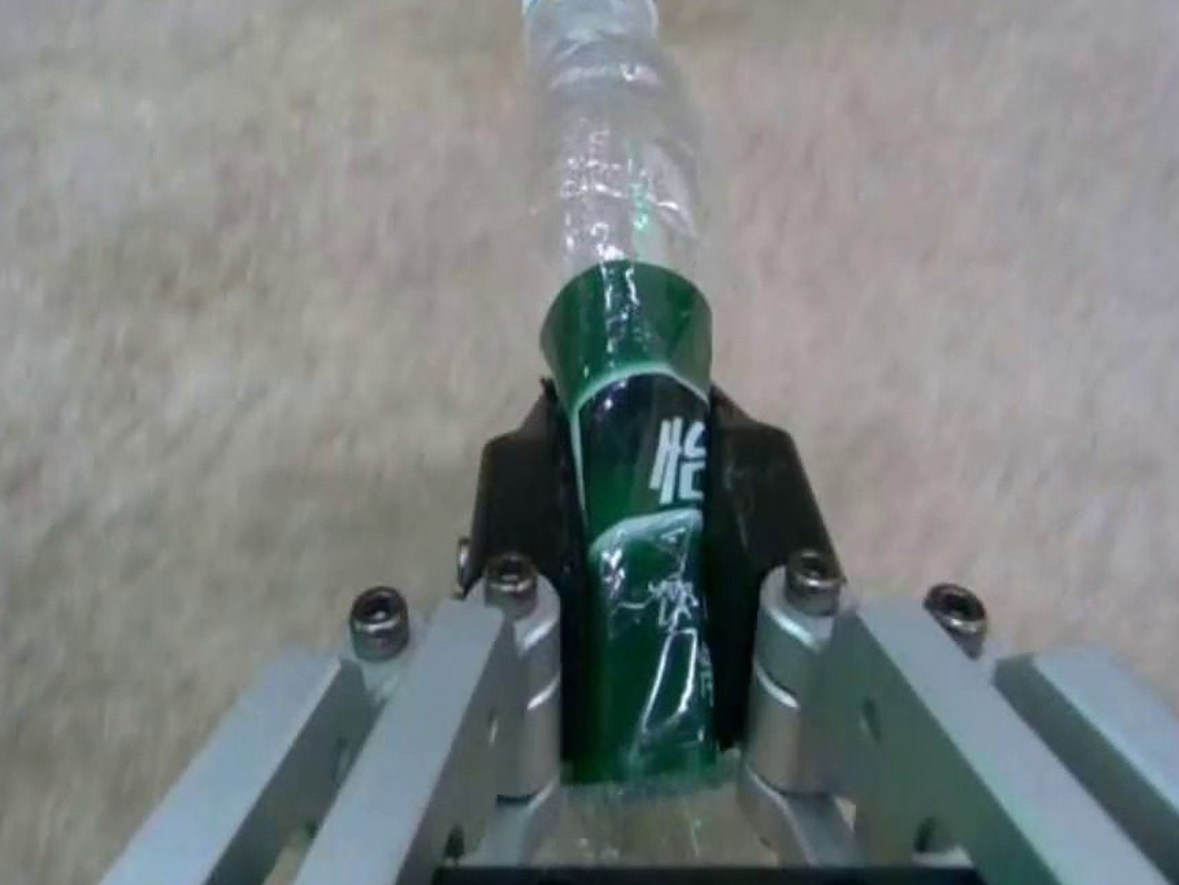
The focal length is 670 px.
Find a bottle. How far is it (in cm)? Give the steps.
Location: (626, 332)
Edges: (549, 364), (709, 356)
Span in the image = sqrt((709 - 549)^2 + (364 - 356)^2) = 160 px
Real span: about 2.8 cm
Distance from the camera = focal length * real span / span in the image = 670 * 2.8 / 160 = 11.7 cm
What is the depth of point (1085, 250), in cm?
24.1
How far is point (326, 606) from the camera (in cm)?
16.7
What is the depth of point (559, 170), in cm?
12.8
